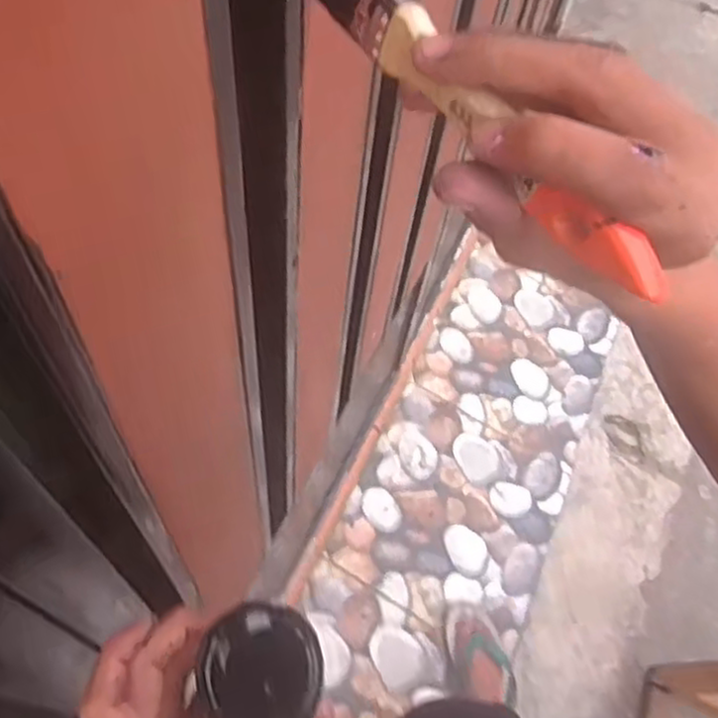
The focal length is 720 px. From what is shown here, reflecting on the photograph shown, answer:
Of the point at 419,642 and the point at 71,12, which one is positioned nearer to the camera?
the point at 71,12

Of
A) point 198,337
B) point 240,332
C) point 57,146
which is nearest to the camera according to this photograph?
point 57,146

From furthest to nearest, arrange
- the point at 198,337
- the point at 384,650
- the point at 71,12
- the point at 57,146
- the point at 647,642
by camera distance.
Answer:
the point at 647,642
the point at 384,650
the point at 198,337
the point at 57,146
the point at 71,12

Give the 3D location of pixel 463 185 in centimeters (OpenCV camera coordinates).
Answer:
(2.6, -4.5, 18.0)

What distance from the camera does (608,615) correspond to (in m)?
1.556

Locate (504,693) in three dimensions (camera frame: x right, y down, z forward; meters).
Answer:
(0.242, 0.556, 1.400)

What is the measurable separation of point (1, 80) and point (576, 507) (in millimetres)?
1575

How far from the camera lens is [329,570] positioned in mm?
1425

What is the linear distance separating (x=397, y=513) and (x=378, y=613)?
0.178 metres

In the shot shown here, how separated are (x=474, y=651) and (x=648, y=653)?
367 millimetres

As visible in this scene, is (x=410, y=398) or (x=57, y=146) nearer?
(x=57, y=146)

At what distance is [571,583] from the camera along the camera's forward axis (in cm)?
152.4

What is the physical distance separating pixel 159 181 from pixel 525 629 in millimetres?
1400

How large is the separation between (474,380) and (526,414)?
133 millimetres

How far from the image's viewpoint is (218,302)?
371mm

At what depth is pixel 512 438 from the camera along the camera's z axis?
1.637 metres

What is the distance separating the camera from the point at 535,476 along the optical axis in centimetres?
160.3

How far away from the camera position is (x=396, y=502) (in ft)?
4.914

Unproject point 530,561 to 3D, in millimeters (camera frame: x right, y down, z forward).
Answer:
(326, 374, 1538)

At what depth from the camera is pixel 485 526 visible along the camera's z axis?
154.3 centimetres

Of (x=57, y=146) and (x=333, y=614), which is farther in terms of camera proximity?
(x=333, y=614)

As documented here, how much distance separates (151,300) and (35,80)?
0.145 meters

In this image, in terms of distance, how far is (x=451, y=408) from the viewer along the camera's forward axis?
5.245 feet
